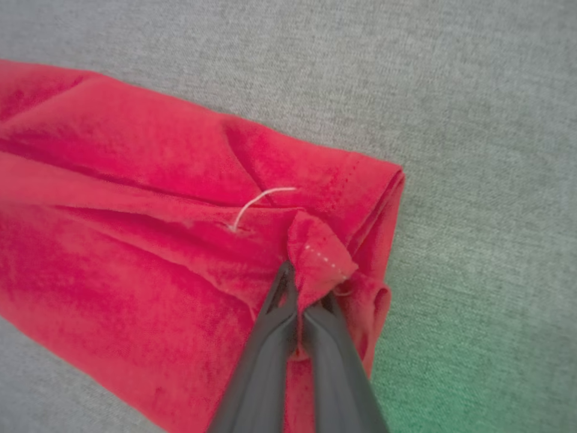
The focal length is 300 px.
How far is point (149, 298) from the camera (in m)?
0.11
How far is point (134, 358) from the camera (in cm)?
11.0
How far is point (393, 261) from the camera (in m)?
0.11
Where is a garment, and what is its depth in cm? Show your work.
Position in the image: (87, 179)
Opposite edges: (92, 376), (176, 98)
Size in pixels = √((176 − 92)² + (376 − 98)²) = 290 px
Actual size ≈ 11.1 cm
Depth = focal length × actual size ÷ size in pixels = 300 × 11.1 ÷ 290 = 11.5 cm
